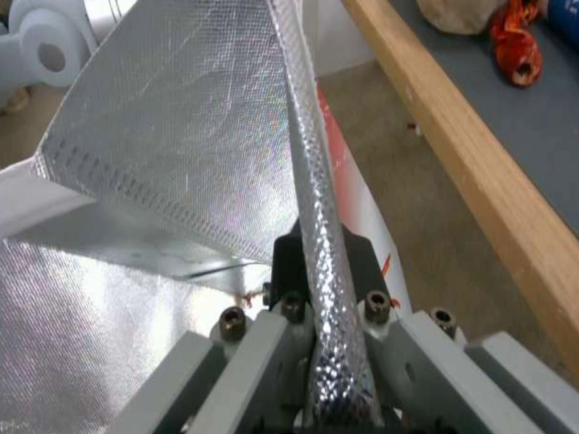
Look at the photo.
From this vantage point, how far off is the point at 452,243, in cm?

102.8 centimetres

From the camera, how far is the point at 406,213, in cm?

110.2 centimetres

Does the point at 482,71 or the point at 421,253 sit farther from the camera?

the point at 421,253

